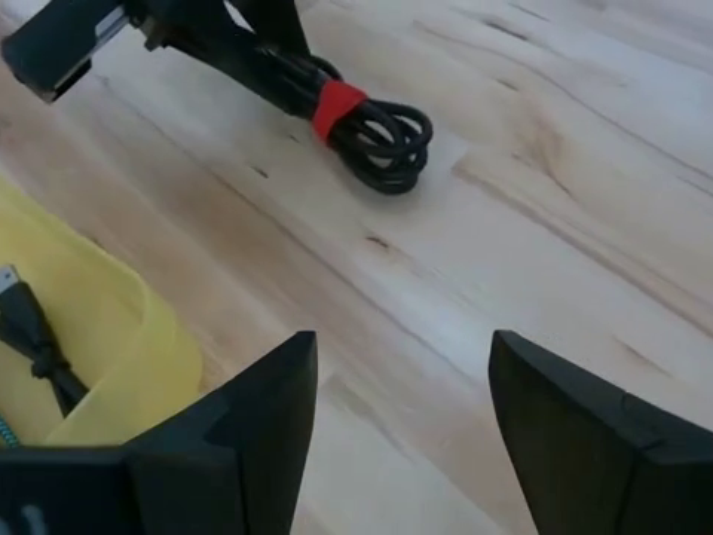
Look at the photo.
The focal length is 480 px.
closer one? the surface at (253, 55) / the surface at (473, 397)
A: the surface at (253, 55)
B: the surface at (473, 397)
B
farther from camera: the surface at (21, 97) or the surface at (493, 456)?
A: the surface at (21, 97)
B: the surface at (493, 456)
A
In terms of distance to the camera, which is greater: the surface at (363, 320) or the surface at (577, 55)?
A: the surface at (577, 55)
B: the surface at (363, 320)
A
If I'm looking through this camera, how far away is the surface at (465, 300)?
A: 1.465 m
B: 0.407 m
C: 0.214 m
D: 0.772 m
C
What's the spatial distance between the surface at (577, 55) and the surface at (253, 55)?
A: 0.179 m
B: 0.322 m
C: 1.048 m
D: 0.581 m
A
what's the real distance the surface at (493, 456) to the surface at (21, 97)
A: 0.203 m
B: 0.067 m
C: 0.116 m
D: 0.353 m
D
